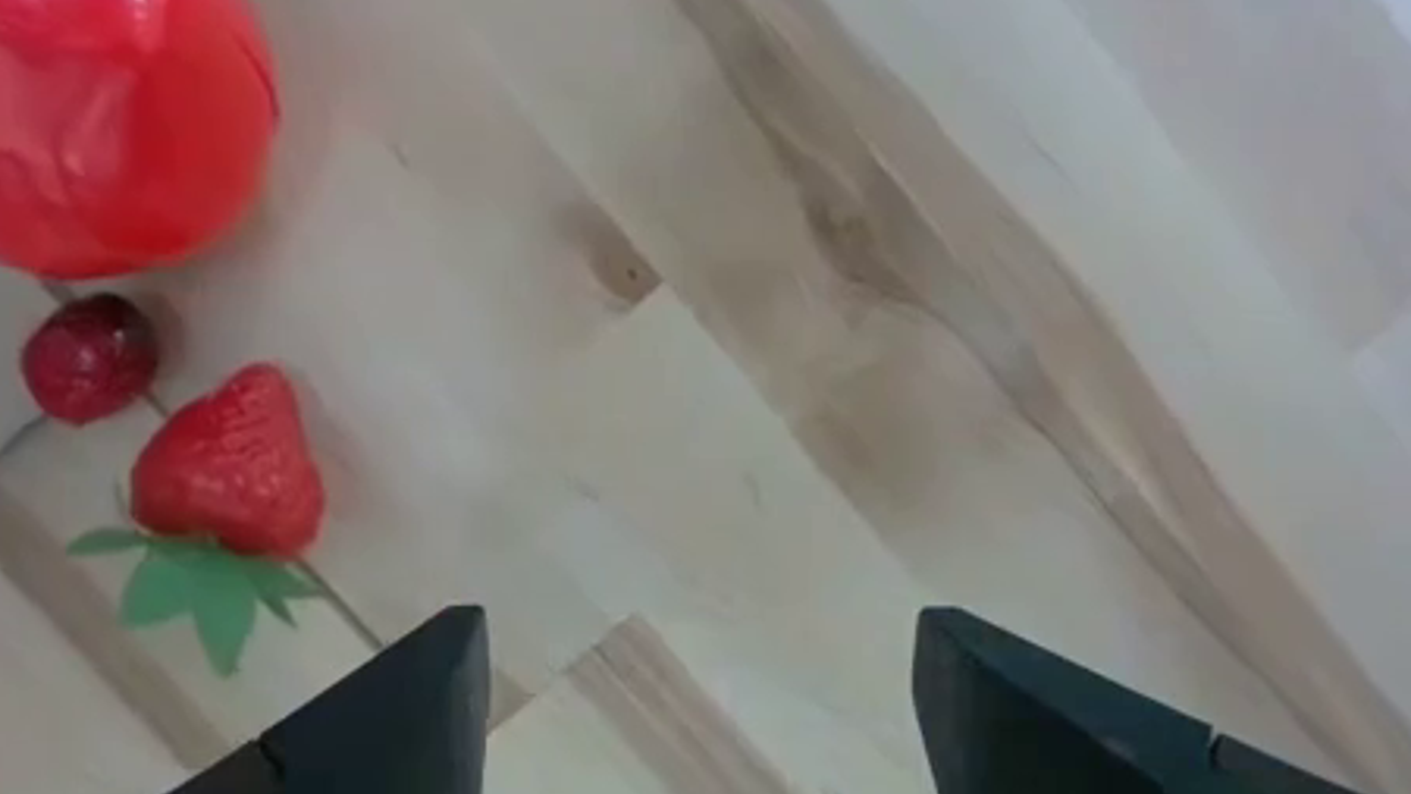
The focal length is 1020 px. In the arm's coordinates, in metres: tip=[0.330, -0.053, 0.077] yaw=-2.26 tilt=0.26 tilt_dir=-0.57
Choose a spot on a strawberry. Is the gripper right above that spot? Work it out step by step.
Strawberry: pixel (230, 459)
Spot straight below the gripper: (703, 529)
Gap right in the picture ≈ -0.077 m
Gap up in the picture ≈ 0.015 m
Picture right, in the arm's axes = (cos(yaw), sin(yaw)) = (cos(-2.26), sin(-2.26)) = (-0.636, -0.772)
Picture up, in the arm's axes = (-sin(yaw), cos(yaw)) = (0.772, -0.636)
Move = gap right * picture right + gap up * picture up = -0.077 * (-0.636, -0.772) + 0.015 * (0.772, -0.636) = (0.061, 0.050) m
New position = tip + move = (0.330, -0.053) + (0.061, 0.050) = (0.391, -0.003) m
Distance to move = sqrt(0.061^2 + 0.050^2) = 0.079 m
Lined up (within 0.02 m)? 0.079 >= 0.02, so no
